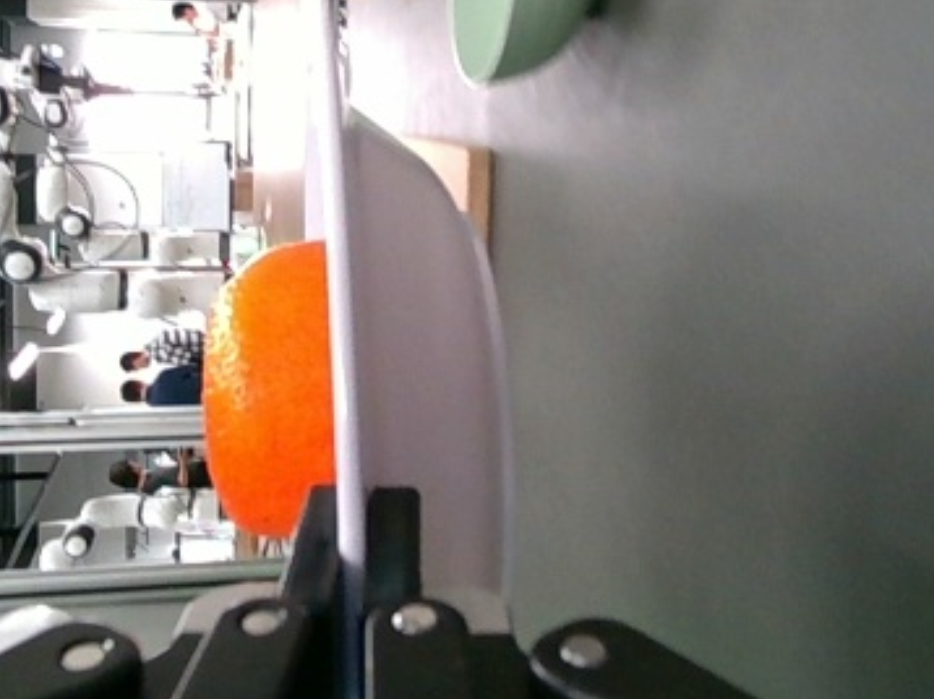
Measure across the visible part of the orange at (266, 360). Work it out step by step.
True size ≈ 6.2 cm
Endpoints: (263, 250), (272, 534)
Size in pixels = √((272 - 263)² + (534 - 250)²) = 284 px
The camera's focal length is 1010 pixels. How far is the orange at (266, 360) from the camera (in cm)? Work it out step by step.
Depth = focal length × true size / size in pixels = 1010 × 6.2 / 284 = 22.0 cm
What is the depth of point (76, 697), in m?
0.104
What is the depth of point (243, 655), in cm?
11.2
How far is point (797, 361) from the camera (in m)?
0.339
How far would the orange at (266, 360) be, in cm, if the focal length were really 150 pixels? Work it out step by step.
Depth = focal length × true size / size in pixels = 150 × 6.2 / 284 = 3.3 cm
